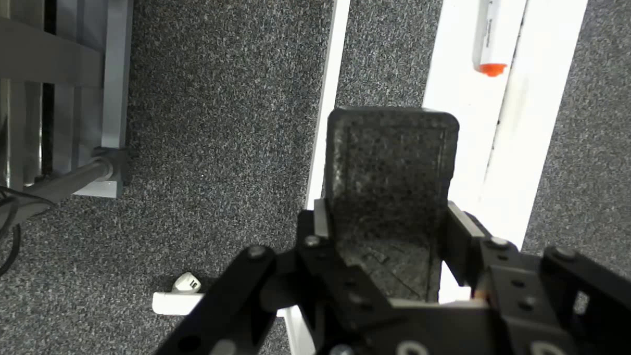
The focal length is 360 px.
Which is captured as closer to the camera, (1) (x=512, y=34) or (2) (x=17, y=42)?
(1) (x=512, y=34)

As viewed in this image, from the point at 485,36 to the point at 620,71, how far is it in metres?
1.336

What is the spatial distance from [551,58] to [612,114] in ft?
4.279

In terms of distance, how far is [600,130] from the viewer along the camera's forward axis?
4.047 ft

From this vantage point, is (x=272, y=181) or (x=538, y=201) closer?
(x=272, y=181)

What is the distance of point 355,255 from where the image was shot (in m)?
0.155

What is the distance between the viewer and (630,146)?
127.2 cm

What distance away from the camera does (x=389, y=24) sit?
1.011 meters

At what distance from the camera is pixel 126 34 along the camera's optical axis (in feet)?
2.650

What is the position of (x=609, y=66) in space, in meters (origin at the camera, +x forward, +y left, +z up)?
(1.188, -0.972, 0.366)

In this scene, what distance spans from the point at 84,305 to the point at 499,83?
1156 millimetres

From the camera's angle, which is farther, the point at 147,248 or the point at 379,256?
the point at 147,248

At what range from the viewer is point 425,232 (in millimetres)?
154

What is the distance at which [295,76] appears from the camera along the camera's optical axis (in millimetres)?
987

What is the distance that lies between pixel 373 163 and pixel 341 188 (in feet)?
0.055

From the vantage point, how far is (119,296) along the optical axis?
3.319ft

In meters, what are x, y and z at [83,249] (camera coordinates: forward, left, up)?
(0.966, 0.633, -0.197)
